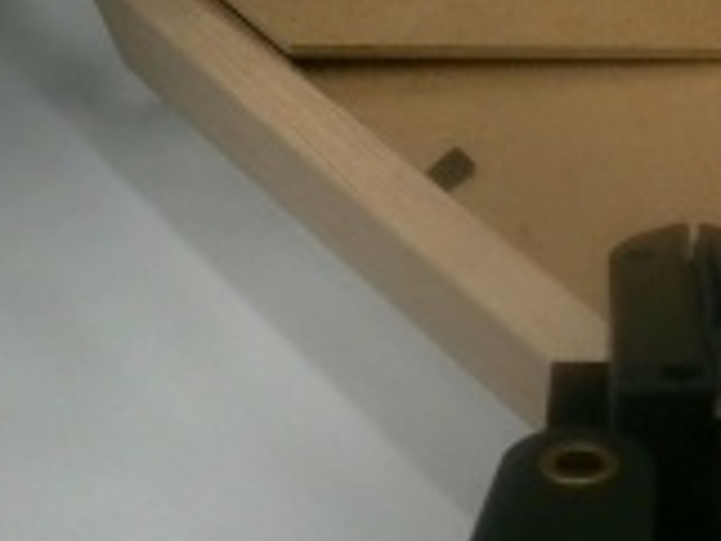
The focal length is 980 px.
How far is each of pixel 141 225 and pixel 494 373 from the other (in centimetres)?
7.7

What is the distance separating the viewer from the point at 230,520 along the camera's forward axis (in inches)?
5.54

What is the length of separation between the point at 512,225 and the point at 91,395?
72mm

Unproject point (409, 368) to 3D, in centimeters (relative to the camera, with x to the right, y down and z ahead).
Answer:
(0.8, 1.5, 14.9)

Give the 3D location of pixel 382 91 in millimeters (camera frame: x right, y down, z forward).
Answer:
(4, -26, 145)

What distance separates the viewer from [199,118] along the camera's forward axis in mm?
166

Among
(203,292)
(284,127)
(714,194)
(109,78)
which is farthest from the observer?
(109,78)

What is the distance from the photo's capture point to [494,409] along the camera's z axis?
14.3 cm

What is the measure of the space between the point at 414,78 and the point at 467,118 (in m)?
0.011

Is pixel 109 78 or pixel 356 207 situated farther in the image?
pixel 109 78

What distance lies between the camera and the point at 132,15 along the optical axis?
0.159 m

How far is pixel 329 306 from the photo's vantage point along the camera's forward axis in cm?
15.8

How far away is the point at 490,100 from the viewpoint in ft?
0.464

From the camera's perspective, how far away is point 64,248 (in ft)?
0.564

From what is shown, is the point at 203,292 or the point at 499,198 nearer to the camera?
the point at 499,198

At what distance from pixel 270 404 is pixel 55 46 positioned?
9.0cm

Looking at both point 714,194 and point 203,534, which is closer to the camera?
point 714,194

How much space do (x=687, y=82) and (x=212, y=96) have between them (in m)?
0.070

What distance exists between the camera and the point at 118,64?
7.67 inches

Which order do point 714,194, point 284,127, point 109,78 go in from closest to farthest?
1. point 714,194
2. point 284,127
3. point 109,78

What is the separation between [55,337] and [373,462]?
54mm

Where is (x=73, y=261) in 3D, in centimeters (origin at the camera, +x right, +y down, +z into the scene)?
(-4.4, -0.1, 17.0)

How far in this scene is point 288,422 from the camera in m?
0.148
